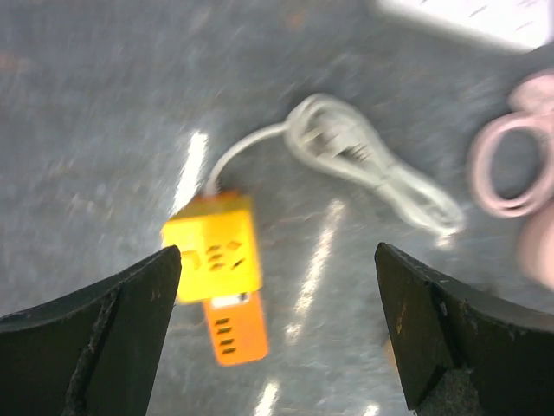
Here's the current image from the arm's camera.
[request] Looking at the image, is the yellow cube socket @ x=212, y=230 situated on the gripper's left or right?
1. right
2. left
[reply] 2
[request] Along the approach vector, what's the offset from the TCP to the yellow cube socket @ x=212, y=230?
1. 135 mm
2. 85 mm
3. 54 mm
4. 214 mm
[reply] 3
